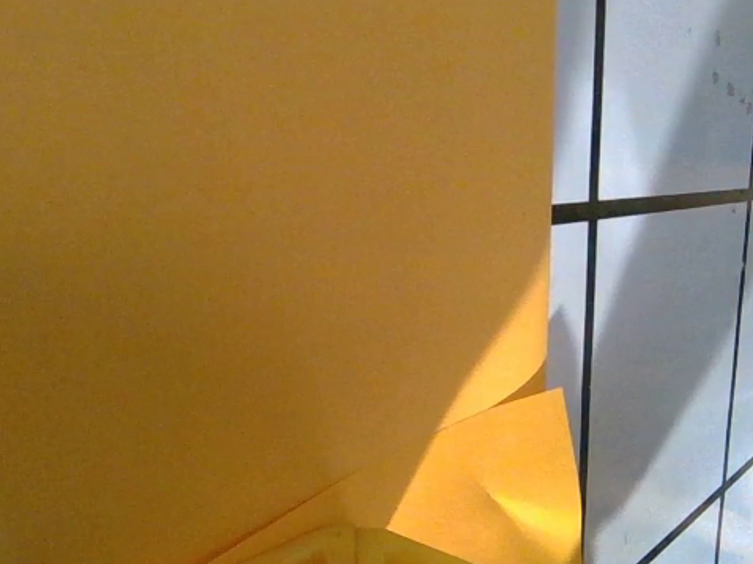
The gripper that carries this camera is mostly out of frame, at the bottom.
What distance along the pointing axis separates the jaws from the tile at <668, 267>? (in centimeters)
8.3 cm
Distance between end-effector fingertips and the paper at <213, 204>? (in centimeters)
5.6 cm
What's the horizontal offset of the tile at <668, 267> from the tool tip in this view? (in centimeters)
Right: 8.3 cm
